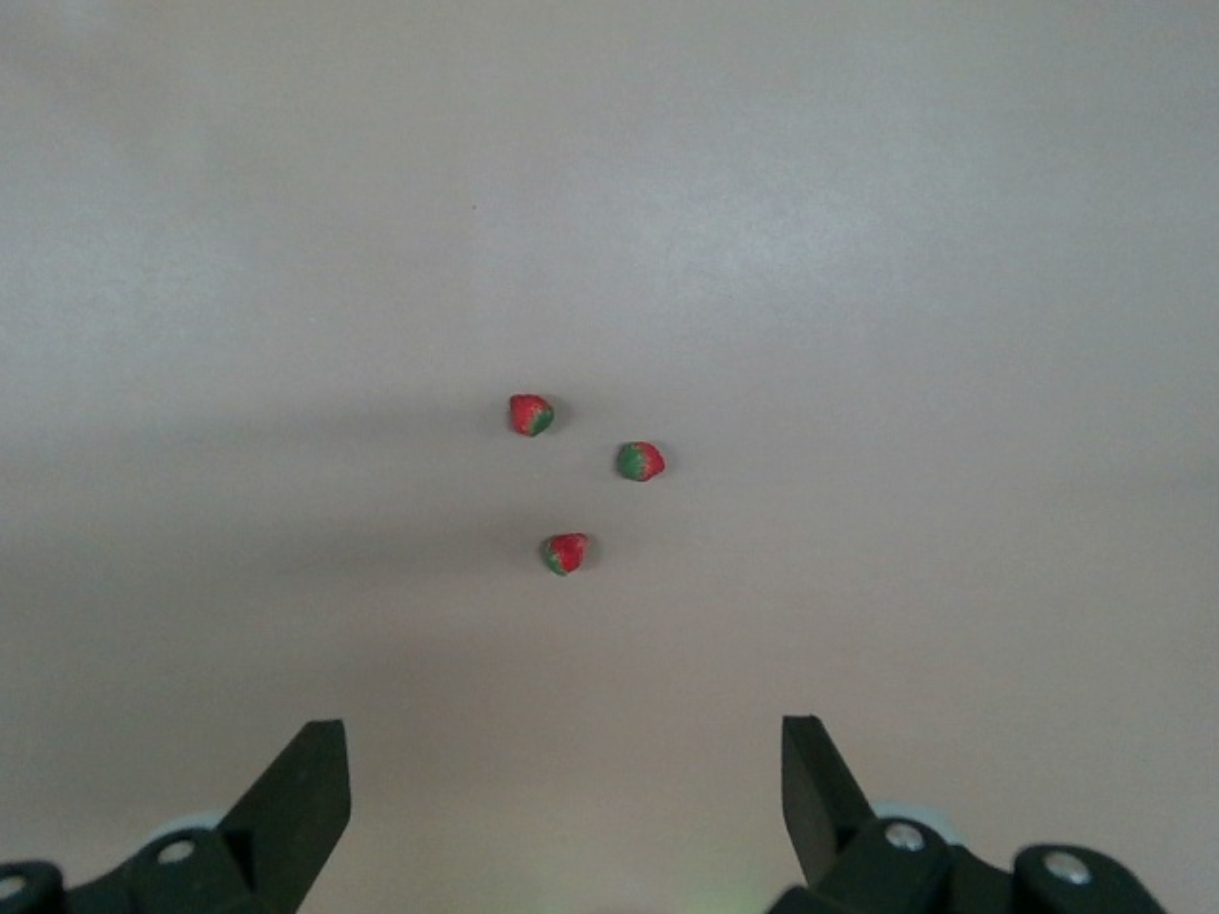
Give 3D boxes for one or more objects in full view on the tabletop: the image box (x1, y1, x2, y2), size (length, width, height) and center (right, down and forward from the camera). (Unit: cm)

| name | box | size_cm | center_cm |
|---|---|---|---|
| red strawberry | [510, 394, 554, 438] | [3.1, 3.1, 2.2] | [-6.2, -3.3, 59.0] |
| red strawberry | [617, 442, 665, 482] | [3.4, 2.6, 2.1] | [2.7, 0.3, 59.6] |
| red strawberry | [543, 533, 589, 577] | [3.5, 3.1, 2.0] | [-3.6, 8.0, 61.4] |

